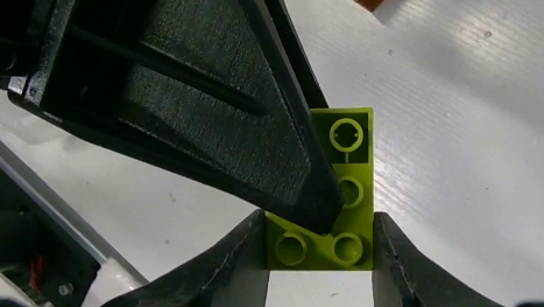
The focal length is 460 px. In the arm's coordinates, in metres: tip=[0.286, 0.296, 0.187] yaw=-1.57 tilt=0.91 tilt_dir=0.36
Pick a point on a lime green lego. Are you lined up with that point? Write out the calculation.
Lime green lego: pixel (345, 128)
Going straight down, the gripper lands at: (321, 221)
Offset right in the picture ≈ 0.012 m
Offset up in the picture ≈ 0.029 m
Picture right, in the arm's axes = (cos(yaw), sin(yaw)) = (cos(-1.57), sin(-1.57)) = (0.001, -1.000)
Picture up, in the arm's axes = (-sin(yaw), cos(yaw)) = (1.000, 0.001)
Move = offset right · picture right + offset up · picture up = 0.012 · (0.001, -1.000) + 0.029 · (1.000, 0.001) = (0.029, -0.012) m
New position = tip + move = (0.286, 0.296) + (0.029, -0.012) = (0.315, 0.284) m
Length of the move = √(0.029² + (-0.012)²) = 0.031 m
Lined up (within 0.02 m)? 0.031 ≥ 0.02, so no
